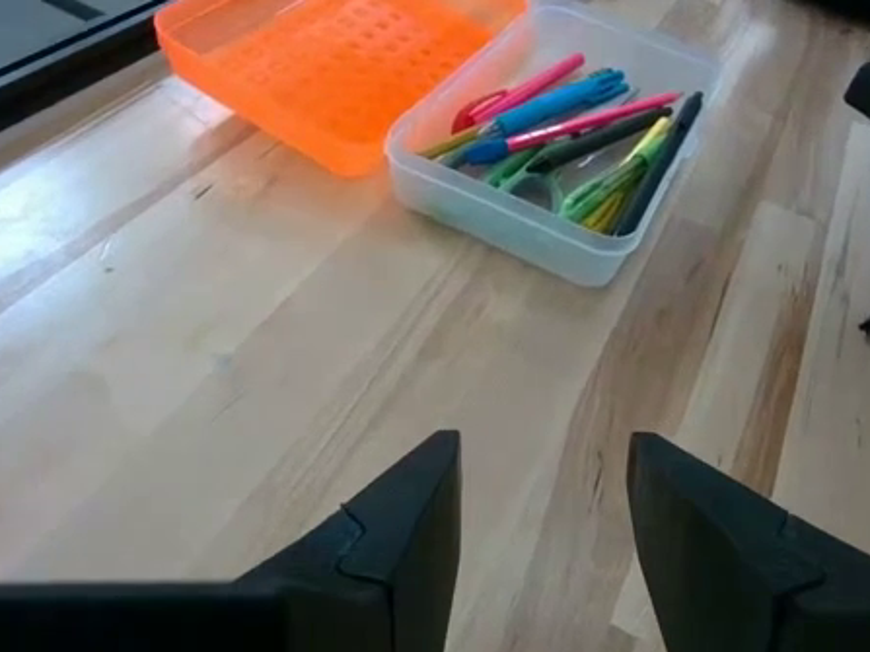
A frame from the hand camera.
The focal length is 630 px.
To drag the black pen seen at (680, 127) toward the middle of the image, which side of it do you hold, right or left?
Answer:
Left
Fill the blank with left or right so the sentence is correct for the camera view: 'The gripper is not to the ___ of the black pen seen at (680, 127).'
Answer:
Right
